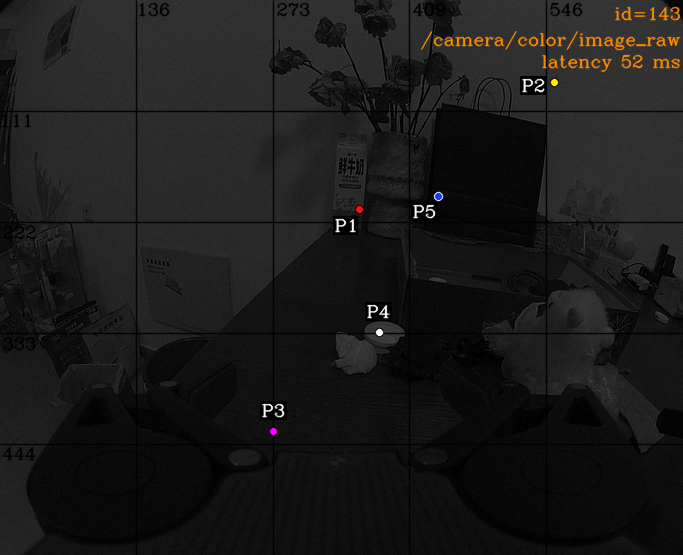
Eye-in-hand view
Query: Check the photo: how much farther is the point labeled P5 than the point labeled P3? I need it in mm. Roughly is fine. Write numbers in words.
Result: Four hundred forty-nine millimetres.
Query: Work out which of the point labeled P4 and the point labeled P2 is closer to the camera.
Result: The point labeled P4.
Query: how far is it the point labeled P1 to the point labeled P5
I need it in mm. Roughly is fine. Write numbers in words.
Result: One hundred eighty-eight millimetres.
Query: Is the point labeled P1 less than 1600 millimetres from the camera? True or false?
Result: True.
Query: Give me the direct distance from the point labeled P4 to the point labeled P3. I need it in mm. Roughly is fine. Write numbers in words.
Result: One hundred fifty millimetres.
